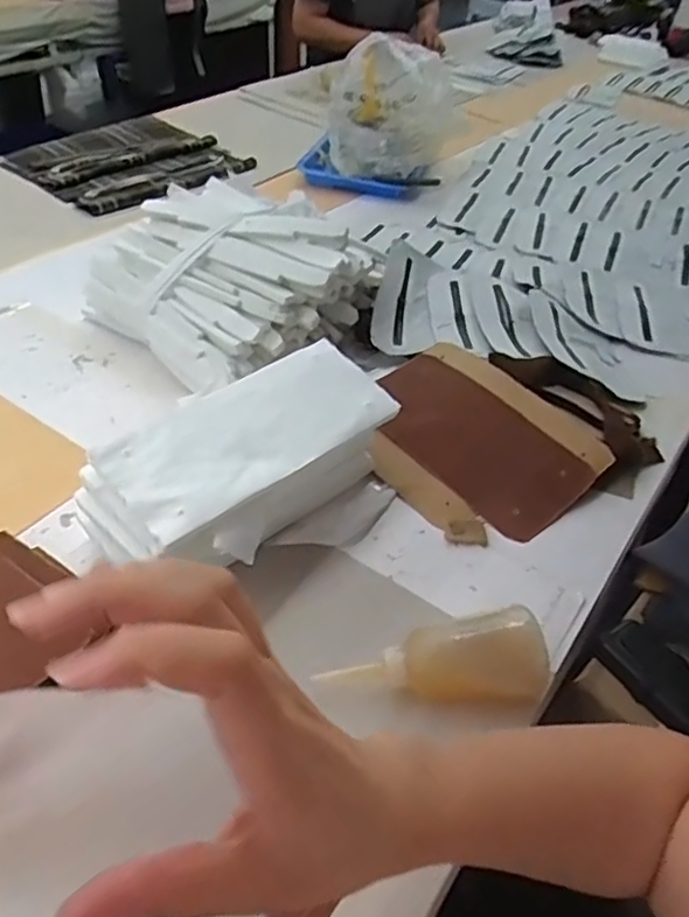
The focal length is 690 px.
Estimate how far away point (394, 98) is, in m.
1.161
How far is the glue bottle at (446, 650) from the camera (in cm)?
51.8
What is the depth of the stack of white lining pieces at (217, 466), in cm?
62.3
